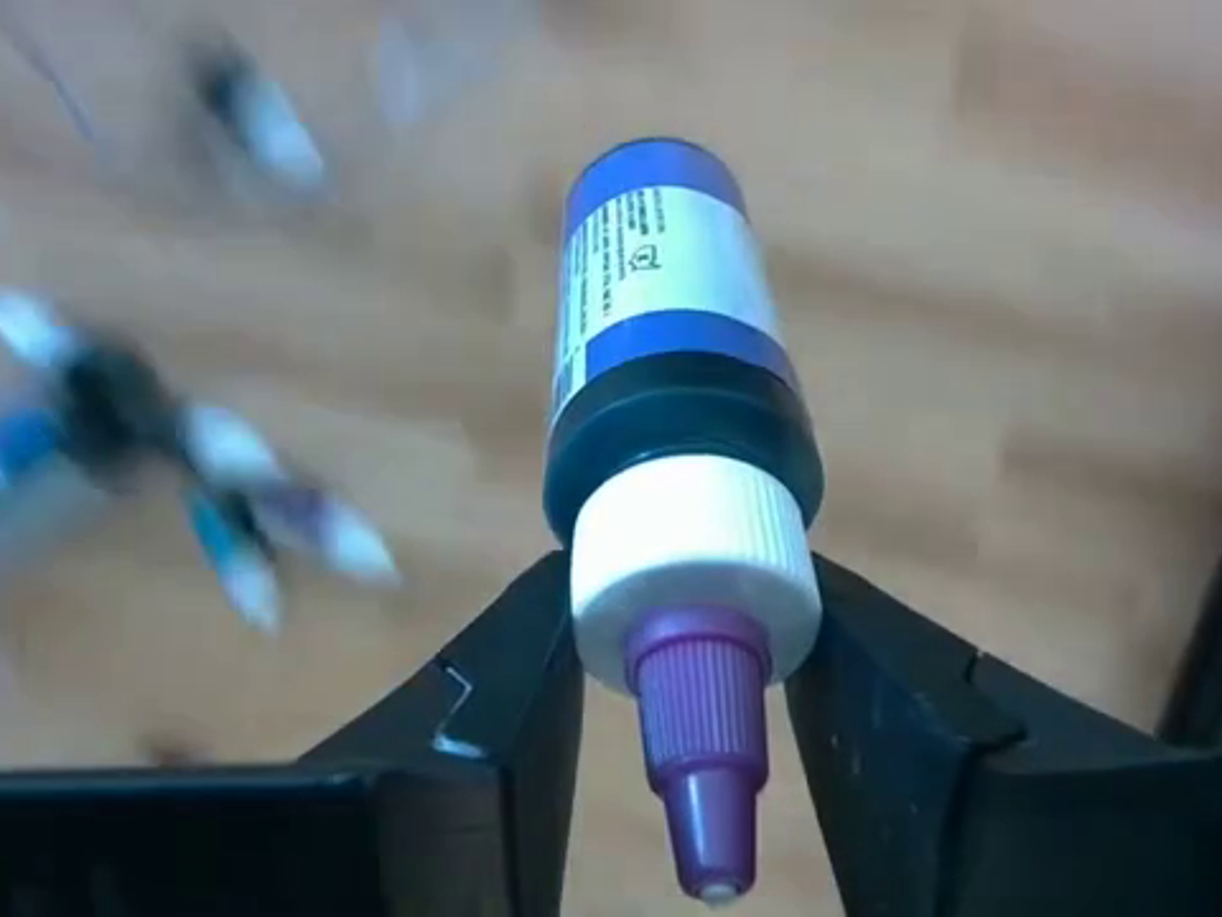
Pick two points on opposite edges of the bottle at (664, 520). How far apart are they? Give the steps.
Physical size ≈ 3.0 cm
Edges: (548, 520), (810, 520)
Size in the image = 810 - 548 = 262 px
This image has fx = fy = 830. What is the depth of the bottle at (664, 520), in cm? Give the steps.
Distance = focal length * physical size / size in the image = 830 * 3.0 / 262 = 9.5 cm
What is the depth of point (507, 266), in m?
0.28
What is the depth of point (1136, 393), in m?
0.30
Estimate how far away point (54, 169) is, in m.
0.27
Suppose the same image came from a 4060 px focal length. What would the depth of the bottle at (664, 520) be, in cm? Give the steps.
Distance = focal length * physical size / size in the image = 4060 * 3.0 / 262 = 46.5 cm
